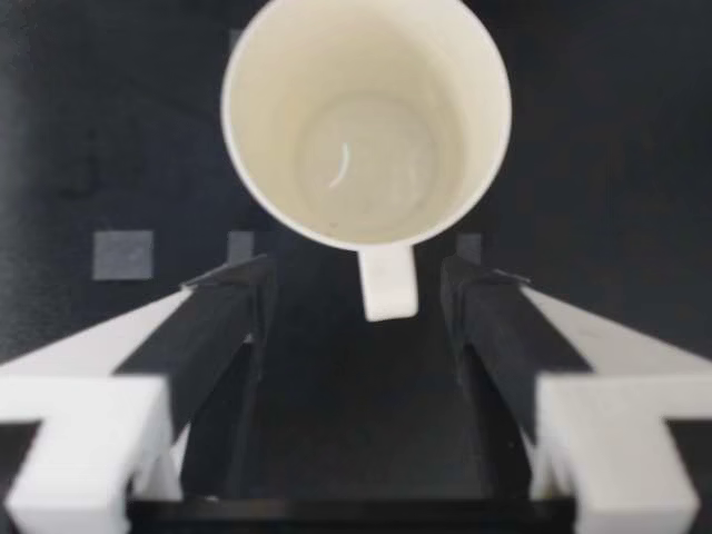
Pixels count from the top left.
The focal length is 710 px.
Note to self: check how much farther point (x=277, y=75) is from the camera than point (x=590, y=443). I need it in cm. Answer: About 16.2 cm.
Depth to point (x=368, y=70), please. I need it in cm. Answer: About 25.3 cm.
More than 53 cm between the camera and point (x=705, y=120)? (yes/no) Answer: No.
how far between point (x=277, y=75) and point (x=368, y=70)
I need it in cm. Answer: About 4.4 cm.
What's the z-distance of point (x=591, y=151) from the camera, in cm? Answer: About 27.9 cm.
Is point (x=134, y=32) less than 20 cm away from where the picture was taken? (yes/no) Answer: No.
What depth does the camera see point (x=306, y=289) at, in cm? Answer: About 27.7 cm.
